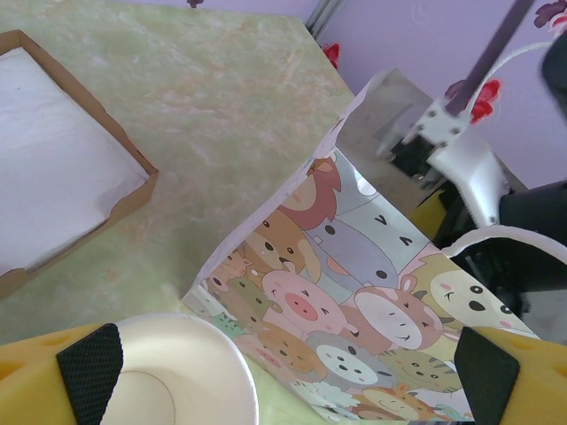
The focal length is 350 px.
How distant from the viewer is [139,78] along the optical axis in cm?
46.7

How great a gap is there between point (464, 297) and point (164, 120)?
1.344 feet

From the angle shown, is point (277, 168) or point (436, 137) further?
point (277, 168)

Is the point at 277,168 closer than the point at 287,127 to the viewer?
Yes

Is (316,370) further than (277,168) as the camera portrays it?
No

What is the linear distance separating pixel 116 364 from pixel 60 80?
380mm

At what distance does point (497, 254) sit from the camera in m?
0.183

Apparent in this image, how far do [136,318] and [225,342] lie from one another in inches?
1.70

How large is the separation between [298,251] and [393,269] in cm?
5.6

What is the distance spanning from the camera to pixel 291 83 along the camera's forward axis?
2.077 ft

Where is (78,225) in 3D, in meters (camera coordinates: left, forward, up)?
(0.189, 0.319, -0.012)

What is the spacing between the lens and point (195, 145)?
46.1cm

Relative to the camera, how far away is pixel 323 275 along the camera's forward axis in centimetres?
20.7

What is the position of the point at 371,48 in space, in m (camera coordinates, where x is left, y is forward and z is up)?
(-0.188, 0.739, 0.350)

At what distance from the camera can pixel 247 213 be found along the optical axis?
0.449m

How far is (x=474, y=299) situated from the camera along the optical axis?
0.538ft

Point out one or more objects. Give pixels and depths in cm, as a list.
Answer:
- bag (354,292): 20.2 cm

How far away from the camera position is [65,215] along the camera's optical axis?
0.316 metres
